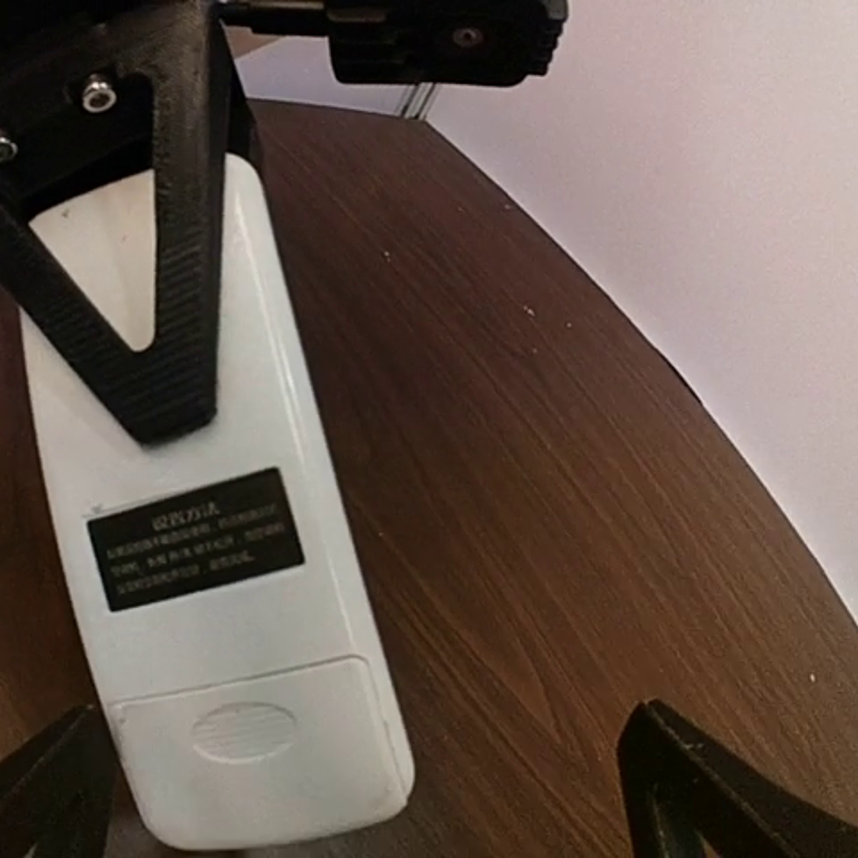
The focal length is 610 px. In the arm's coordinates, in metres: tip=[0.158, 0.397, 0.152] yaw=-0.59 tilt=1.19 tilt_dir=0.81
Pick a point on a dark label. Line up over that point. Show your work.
Dark label: pixel (220, 535)
Where the gripper would land: (362, 753)
Offset right in the image ≈ -0.030 m
Offset up in the image ≈ 0.032 m
Image right, in the arm's axes = (cos(yaw), sin(yaw)) = (cos(-0.59), sin(-0.59)) = (0.831, -0.556)
Image up, in the arm's axes = (-sin(yaw), cos(yaw)) = (0.556, 0.831)
Move = offset right × image right + offset up × image up = -0.030 × (0.831, -0.556) + 0.032 × (0.556, 0.831) = (-0.007, 0.043) m
Goal = tip + move = (0.158, 0.397) + (-0.007, 0.043) = (0.151, 0.440) m
Length of the move = √((-0.007)² + 0.043²) = 0.044 m
Lined up to begin with (within 0.02 m)? 0.044 ≥ 0.02, so no
